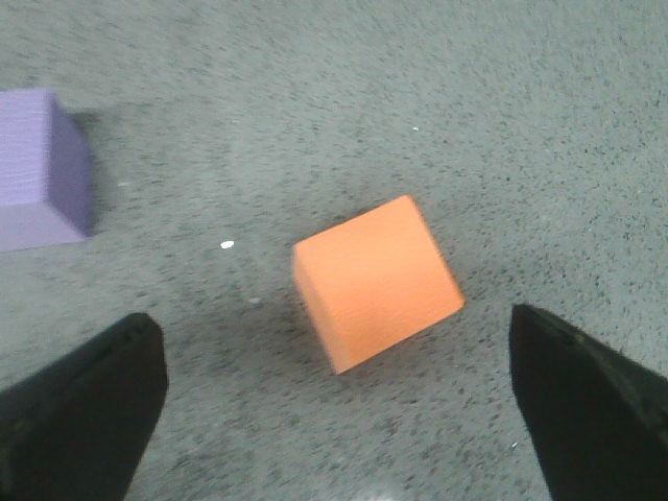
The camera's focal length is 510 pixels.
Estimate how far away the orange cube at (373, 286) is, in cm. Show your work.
True size ~ 5.8 cm
Endpoints: (341, 223), (401, 339)
Apparent size = sqrt((401 - 341)**2 + (339 - 223)**2) = 131 px
Depth = focal length * true size / apparent size = 510 * 5.8 / 131 = 22.6 cm
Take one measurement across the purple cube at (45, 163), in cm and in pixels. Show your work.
True size ~ 8.1 cm
Endpoints: (45, 89), (45, 244)
Apparent size = 244 - 89 = 155 px
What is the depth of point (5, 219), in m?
0.239
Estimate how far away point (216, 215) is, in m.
0.296
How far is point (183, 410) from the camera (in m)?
0.261
